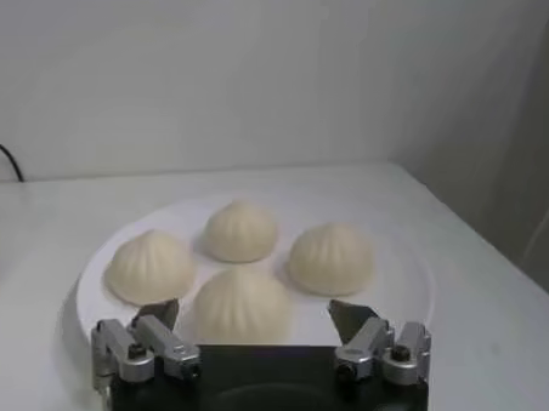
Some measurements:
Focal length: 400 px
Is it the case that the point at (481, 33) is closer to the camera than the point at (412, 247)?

no

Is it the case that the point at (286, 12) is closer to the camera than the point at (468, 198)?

yes

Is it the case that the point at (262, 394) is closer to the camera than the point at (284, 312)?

yes

